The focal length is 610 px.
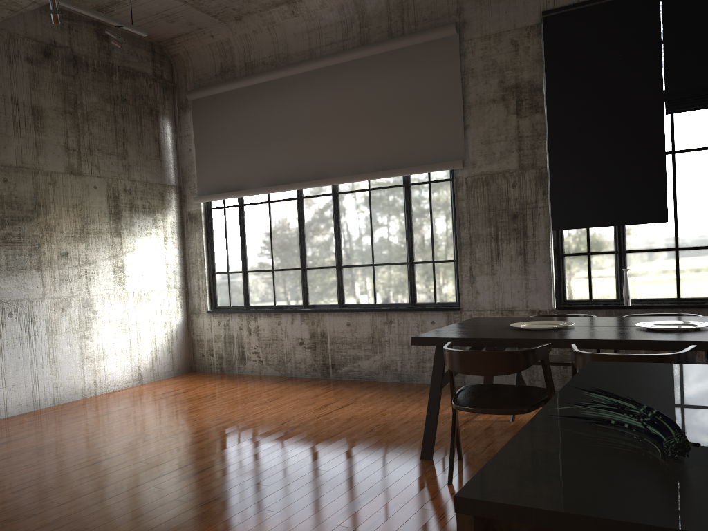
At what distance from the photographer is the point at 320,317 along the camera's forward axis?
881 cm

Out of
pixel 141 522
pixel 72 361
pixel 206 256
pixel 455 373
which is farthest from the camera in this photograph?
pixel 206 256

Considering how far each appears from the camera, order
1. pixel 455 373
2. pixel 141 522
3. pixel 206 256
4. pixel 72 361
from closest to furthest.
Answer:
pixel 141 522 < pixel 455 373 < pixel 72 361 < pixel 206 256

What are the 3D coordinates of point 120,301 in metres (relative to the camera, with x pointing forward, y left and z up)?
(8.89, 3.39, -0.24)

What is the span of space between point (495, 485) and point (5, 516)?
4.43 m

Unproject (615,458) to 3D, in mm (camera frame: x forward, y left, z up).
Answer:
(1053, -448, -297)

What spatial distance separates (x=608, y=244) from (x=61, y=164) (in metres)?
6.96

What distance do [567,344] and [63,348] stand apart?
6.53 m

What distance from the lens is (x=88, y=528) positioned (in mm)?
3973

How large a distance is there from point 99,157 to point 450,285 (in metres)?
5.22

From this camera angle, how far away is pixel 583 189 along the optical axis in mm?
6965

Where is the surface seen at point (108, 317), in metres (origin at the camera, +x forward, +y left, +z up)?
(8.71, 3.48, -0.45)

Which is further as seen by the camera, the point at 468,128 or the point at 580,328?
the point at 468,128

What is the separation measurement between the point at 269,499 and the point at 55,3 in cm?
499

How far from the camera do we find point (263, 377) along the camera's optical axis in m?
9.17

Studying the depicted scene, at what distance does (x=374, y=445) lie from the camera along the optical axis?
17.9 ft

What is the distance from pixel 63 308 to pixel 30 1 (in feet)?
12.1

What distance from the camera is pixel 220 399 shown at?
7.75 meters

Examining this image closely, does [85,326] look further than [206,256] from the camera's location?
No

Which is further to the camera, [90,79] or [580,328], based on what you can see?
[90,79]

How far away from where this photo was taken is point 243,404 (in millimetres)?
7435

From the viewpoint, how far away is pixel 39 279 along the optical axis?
25.6ft

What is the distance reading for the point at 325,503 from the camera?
13.7 feet
